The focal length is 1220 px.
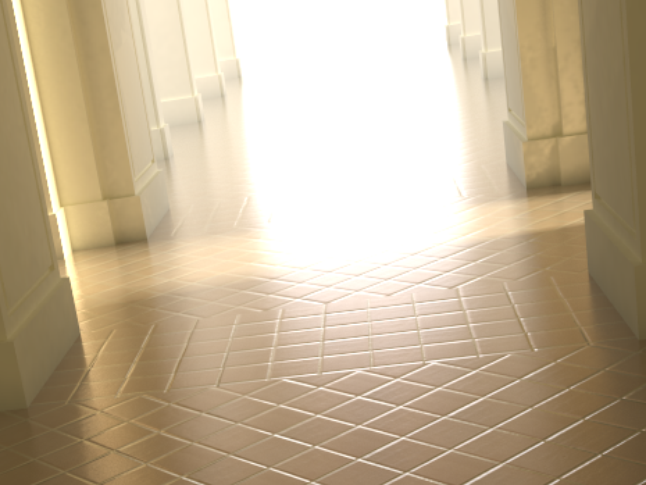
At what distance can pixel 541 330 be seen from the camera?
7.26 m

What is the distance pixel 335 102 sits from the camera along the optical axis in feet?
66.0

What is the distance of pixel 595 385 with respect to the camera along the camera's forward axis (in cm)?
628

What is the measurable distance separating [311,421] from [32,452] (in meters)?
1.50

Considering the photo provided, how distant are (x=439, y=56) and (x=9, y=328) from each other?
19.1 metres

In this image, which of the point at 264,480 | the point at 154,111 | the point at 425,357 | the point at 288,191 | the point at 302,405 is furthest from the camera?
the point at 154,111

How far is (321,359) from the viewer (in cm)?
724

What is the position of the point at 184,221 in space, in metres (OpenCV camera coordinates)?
(-1.38, -0.21, 12.02)

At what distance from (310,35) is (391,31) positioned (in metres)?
4.68

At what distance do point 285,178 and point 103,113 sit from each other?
294 cm

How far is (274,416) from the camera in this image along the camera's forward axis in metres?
6.41

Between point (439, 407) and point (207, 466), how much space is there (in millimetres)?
1236

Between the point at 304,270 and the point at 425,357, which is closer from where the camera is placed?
the point at 425,357

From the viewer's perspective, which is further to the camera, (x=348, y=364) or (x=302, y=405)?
(x=348, y=364)

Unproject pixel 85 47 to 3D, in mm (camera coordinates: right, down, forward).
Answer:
(-2172, -1775, 11089)

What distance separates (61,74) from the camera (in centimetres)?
1104

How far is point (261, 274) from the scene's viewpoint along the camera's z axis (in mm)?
9477

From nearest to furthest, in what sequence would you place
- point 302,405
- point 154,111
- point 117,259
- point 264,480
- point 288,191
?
point 264,480, point 302,405, point 117,259, point 288,191, point 154,111

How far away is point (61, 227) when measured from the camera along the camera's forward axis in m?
11.1

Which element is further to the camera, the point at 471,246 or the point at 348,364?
the point at 471,246

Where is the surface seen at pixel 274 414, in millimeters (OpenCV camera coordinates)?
(-258, 915, 6426)

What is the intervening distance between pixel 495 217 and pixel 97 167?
12.1 feet

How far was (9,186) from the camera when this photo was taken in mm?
7444
